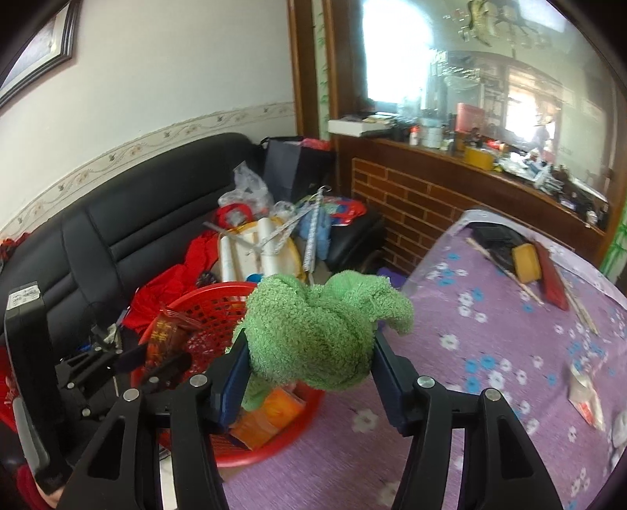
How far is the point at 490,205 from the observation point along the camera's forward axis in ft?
1.90

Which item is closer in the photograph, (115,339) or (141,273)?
(115,339)

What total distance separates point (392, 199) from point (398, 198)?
3.6 centimetres

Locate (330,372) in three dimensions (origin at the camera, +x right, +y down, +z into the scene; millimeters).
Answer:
(9, 44, 99)

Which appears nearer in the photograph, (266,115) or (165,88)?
(165,88)

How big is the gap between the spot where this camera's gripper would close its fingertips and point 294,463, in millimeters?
131

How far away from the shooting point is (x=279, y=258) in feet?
2.39

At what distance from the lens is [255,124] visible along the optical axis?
3.842 feet

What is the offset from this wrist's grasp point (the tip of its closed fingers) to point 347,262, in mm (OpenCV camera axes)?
(141, -69, 753)

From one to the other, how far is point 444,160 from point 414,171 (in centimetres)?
13.4

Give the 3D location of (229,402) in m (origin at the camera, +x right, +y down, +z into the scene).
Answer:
(-0.027, 0.045, 0.070)

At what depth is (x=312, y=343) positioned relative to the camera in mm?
99

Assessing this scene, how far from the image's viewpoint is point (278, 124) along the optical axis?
4.152ft

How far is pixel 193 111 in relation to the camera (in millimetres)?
906

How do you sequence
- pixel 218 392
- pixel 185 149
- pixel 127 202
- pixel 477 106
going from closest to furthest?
1. pixel 218 392
2. pixel 477 106
3. pixel 127 202
4. pixel 185 149

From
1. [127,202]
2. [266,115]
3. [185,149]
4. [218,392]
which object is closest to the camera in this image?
[218,392]

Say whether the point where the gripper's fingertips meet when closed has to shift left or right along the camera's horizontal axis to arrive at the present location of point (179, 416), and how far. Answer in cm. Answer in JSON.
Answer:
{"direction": "left", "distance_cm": 4.0}

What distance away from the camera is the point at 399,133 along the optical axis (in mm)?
760

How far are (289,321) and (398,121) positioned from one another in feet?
3.25

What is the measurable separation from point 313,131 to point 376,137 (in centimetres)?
48.6

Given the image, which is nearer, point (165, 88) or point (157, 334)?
point (157, 334)

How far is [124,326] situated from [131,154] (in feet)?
2.53

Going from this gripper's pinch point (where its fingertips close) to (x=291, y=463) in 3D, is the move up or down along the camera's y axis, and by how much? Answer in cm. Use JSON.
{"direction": "down", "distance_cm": 12.8}

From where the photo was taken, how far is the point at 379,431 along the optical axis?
0.17 m

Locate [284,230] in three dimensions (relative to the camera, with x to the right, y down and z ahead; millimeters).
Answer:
(-87, -140, 820)

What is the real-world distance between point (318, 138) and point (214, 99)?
61.7 centimetres

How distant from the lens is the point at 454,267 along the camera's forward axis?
1.089 ft
